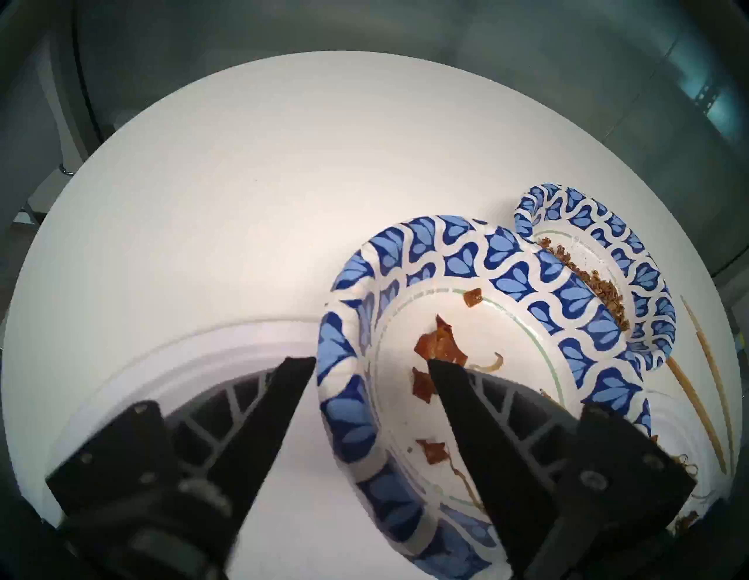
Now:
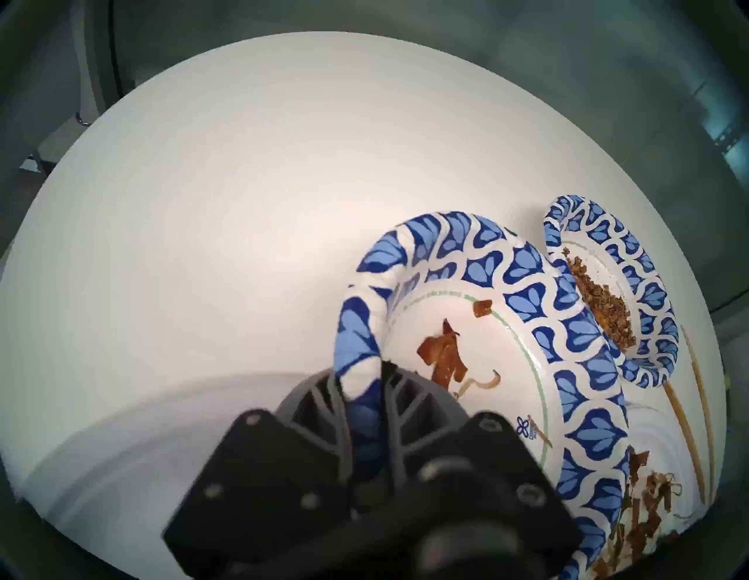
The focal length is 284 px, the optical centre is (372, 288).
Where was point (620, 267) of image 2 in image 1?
[609, 251]
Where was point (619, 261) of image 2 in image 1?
[607, 245]
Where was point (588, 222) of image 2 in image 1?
[568, 210]
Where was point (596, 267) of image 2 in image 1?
[583, 254]
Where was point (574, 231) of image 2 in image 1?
[555, 220]
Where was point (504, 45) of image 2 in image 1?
[469, 38]
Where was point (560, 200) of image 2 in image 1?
[532, 191]
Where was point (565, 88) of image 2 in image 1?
[537, 71]
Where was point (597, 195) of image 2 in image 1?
[574, 179]
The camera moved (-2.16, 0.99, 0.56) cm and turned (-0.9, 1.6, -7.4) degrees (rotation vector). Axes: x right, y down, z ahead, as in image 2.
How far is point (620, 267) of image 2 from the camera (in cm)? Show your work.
Same point in image 1: (609, 251)
Lens distortion: too large to triangulate
Depth ≈ 26.8 cm
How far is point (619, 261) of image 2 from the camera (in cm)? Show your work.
Same point in image 1: (607, 245)
Lens distortion: too large to triangulate
Depth ≈ 26.8 cm
